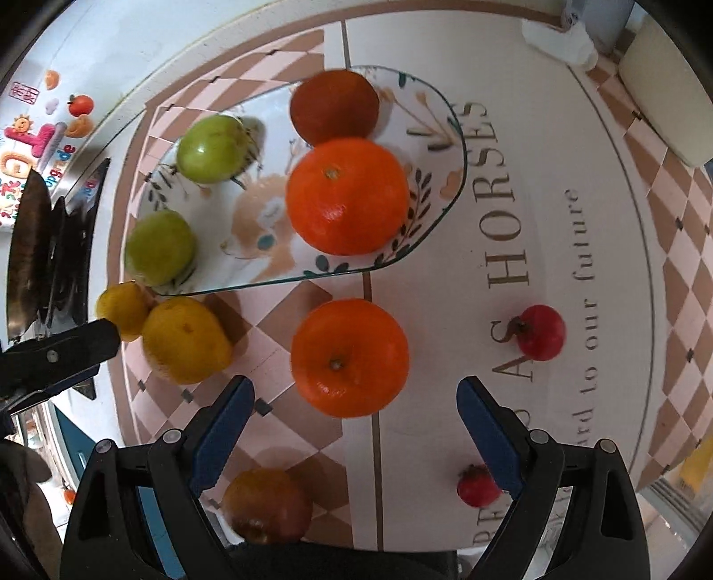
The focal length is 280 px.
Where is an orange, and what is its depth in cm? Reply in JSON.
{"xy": [350, 351], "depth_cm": 12.3}
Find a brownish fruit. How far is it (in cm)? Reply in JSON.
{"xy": [266, 506], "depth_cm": 13.3}
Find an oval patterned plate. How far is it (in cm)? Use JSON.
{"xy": [248, 242], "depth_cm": 18.2}
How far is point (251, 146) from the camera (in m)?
0.188
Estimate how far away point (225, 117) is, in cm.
14.8
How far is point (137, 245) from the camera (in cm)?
15.1
